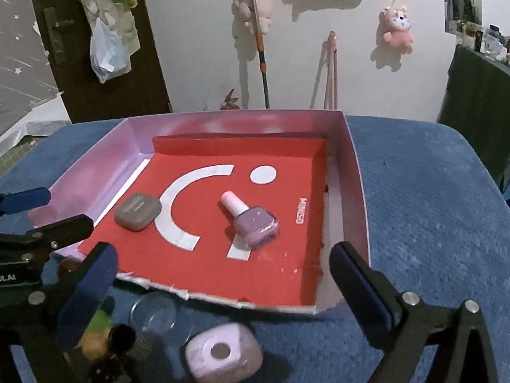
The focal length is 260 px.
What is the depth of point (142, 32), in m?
1.328
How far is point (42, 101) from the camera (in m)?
0.750
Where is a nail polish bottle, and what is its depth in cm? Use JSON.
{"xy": [255, 224], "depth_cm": 22.9}
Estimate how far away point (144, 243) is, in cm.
26.0
